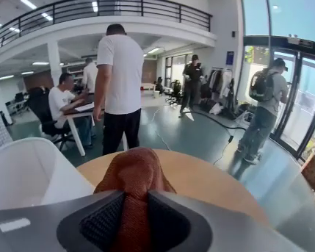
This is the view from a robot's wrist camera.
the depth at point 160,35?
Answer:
2.97 metres.
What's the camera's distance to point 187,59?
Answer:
5.18 metres.
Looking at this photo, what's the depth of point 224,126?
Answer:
2.89 metres.
